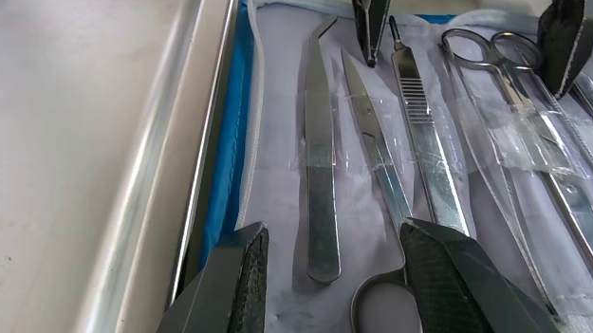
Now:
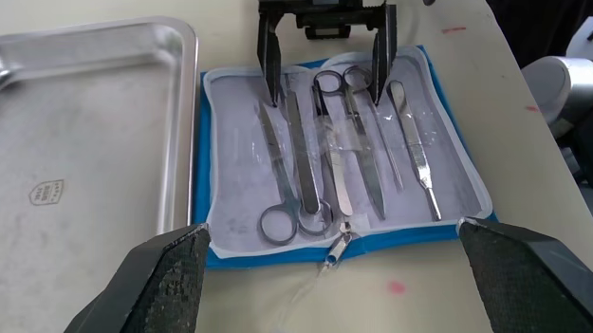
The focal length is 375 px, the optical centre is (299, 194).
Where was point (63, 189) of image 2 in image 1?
out of view
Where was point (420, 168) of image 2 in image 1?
out of view
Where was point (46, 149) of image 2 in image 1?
out of view
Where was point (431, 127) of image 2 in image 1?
out of view
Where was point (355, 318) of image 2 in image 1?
out of view
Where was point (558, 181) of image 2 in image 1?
out of view
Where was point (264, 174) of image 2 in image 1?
[353, 188]
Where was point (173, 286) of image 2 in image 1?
on the gripper
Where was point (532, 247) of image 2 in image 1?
on the gripper
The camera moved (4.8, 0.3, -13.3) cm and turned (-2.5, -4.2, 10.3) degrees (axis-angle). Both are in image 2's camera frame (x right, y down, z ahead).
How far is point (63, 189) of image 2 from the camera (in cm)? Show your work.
Match in image 1: out of view, so can't triangulate
Depth ~ 25.9 cm
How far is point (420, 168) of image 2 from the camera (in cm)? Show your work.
Match in image 1: out of view, so can't triangulate
Depth ~ 24.2 cm
